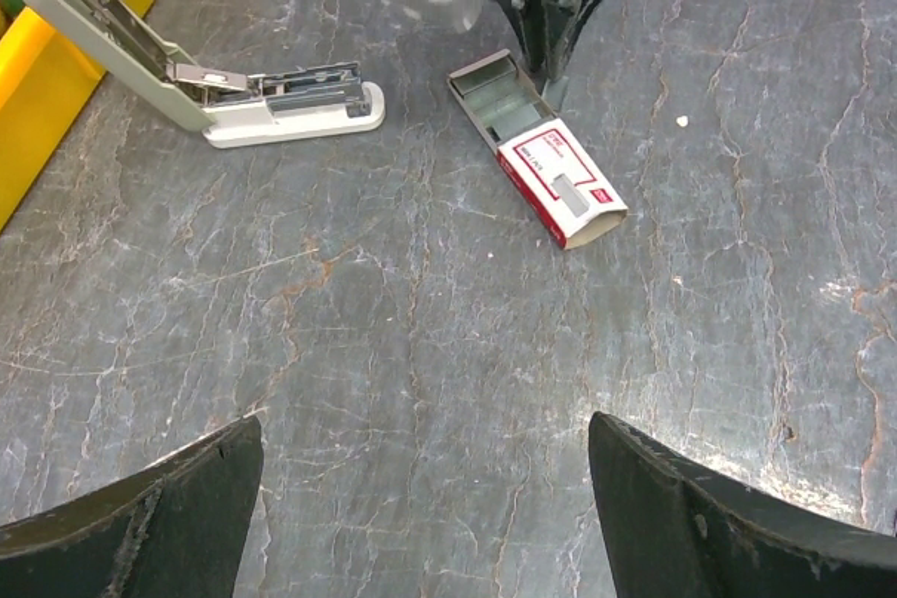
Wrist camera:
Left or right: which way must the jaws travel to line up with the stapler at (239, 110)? left
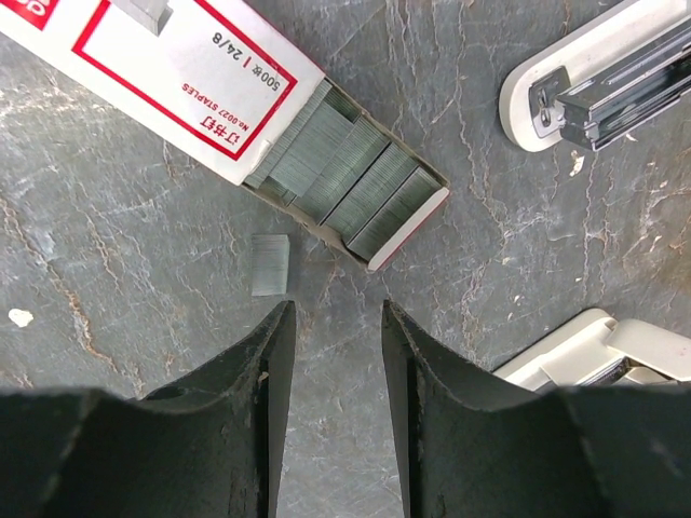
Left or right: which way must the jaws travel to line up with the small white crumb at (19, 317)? left
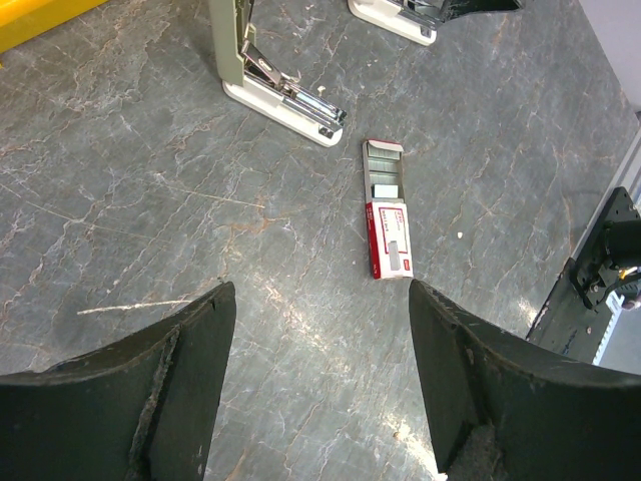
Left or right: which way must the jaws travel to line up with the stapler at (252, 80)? left
